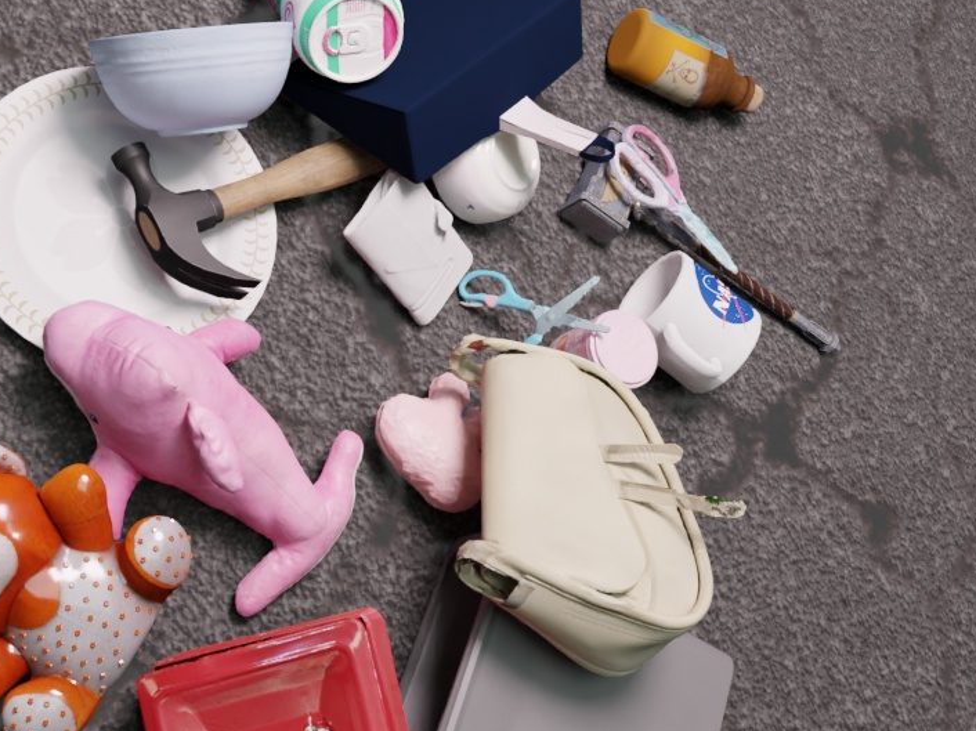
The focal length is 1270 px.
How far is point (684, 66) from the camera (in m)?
1.202
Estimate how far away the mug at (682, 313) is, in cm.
110.1
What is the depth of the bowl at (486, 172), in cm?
108.3
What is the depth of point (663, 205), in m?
1.169
